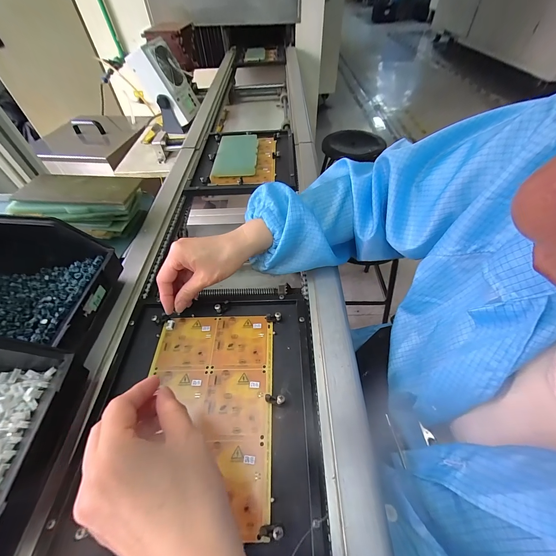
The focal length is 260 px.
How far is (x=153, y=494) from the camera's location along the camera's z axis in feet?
0.471

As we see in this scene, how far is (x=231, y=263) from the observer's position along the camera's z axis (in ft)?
1.032

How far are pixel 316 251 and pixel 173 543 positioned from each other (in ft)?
0.929

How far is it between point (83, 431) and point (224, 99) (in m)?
1.287

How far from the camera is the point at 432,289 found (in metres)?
0.285

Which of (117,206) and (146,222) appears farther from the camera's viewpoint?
(146,222)

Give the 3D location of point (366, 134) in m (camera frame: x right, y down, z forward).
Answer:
(0.476, -0.770, 1.404)

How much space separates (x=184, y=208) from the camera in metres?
0.543

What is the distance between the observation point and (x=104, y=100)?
1.244m

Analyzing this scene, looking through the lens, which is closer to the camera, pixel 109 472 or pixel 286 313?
pixel 109 472

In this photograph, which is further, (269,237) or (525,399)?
(269,237)

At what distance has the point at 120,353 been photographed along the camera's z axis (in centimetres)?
32.3

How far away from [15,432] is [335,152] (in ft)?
4.771

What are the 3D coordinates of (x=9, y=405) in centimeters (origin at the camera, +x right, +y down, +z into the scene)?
(-25.3, 12.0, 24.6)

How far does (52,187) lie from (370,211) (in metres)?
0.508

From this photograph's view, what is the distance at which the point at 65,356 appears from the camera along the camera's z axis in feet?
0.845

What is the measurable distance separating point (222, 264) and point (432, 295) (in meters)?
0.240

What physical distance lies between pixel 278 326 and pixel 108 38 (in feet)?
5.168

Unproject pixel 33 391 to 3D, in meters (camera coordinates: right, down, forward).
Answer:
(-0.239, 0.111, 0.255)

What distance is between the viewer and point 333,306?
0.350m

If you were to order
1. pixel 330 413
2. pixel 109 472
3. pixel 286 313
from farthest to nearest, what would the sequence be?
pixel 286 313 → pixel 330 413 → pixel 109 472

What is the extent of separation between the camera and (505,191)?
0.684 ft

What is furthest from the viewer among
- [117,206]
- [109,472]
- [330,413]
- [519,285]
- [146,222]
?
[146,222]
